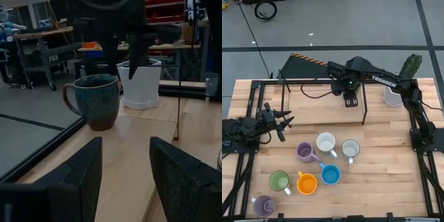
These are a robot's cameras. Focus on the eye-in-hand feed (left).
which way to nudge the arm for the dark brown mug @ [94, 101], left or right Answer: left
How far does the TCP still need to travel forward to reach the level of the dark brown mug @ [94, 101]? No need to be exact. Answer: 29 cm
